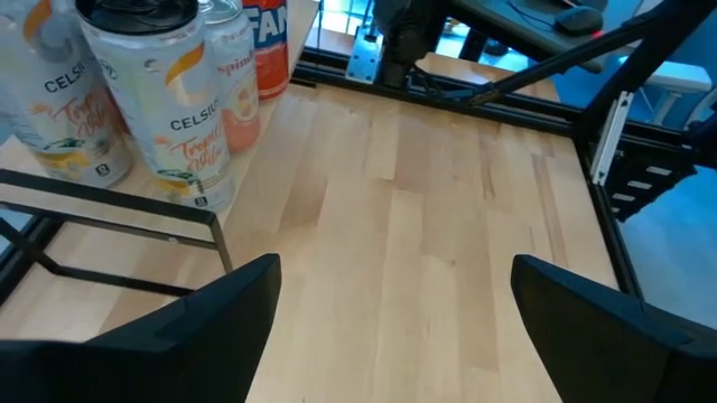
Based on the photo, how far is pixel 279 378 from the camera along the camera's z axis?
0.363 metres

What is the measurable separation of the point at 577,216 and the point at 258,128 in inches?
19.43

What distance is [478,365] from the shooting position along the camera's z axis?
15.88 inches

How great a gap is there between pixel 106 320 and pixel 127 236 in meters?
0.099

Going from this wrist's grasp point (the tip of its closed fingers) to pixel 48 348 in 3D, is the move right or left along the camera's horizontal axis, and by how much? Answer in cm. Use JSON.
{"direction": "left", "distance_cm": 4.3}

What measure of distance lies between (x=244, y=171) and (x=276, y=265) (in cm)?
23.6

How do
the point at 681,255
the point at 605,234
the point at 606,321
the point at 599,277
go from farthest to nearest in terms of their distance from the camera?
the point at 681,255 > the point at 605,234 > the point at 599,277 > the point at 606,321

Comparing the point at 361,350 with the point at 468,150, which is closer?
the point at 361,350

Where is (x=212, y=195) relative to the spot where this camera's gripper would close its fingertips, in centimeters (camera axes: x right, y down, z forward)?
(-12.2, -2.7, 16.0)

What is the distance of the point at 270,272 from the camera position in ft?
0.313

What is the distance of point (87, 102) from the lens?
0.777ft

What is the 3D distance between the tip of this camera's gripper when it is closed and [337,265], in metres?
0.342

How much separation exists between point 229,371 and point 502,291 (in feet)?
1.458

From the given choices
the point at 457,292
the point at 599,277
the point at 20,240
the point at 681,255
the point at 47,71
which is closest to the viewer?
the point at 47,71

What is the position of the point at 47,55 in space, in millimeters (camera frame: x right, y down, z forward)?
(-176, -84, 202)

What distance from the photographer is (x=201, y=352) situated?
0.214 feet

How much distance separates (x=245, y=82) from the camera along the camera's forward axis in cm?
27.9

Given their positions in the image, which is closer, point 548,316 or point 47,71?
point 548,316

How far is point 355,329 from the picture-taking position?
404 mm

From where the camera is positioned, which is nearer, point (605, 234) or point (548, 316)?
point (548, 316)

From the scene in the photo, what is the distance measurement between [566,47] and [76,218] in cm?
84.9

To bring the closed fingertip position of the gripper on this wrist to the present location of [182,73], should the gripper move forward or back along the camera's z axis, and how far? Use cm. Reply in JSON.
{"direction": "forward", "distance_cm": 7.7}

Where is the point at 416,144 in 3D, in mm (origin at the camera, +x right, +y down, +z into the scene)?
(88, -98, 589)

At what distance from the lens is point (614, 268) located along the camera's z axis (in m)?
0.516

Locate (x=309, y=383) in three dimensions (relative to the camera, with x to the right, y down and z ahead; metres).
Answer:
(-0.053, 0.180, 0.366)

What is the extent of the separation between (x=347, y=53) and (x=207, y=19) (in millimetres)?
481

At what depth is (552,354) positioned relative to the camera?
8.7cm
